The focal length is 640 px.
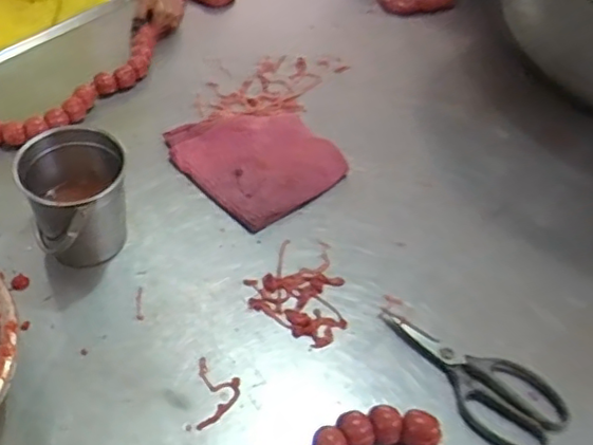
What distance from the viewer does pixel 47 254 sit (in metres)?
0.766

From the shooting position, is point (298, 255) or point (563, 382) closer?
point (563, 382)

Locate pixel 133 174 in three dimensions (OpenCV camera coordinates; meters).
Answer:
(-0.222, -0.065, 0.856)

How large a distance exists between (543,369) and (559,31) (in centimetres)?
49.0

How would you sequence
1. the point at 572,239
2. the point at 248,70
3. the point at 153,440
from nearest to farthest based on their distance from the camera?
the point at 153,440, the point at 572,239, the point at 248,70

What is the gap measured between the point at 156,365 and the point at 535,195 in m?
0.576

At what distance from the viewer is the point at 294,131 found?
943mm

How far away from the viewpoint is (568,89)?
3.399ft

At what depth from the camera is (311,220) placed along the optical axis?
2.787 feet

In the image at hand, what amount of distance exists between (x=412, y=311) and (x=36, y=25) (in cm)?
78.4

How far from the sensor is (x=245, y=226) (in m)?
0.829

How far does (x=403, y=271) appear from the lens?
31.41 inches

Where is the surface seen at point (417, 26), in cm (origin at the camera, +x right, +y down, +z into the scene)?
(18.3, -31.3, 110.9)

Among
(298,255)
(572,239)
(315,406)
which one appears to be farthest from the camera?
(572,239)

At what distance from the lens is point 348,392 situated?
28.10 inches

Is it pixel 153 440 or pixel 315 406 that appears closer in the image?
pixel 153 440

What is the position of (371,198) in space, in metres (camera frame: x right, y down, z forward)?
(0.087, -0.030, 0.848)

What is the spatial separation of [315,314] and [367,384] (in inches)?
3.87

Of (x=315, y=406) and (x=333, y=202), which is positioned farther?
(x=333, y=202)

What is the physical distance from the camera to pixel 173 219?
830mm

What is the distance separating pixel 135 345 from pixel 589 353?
48.6 cm

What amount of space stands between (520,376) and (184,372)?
0.350 m

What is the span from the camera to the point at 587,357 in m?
0.758
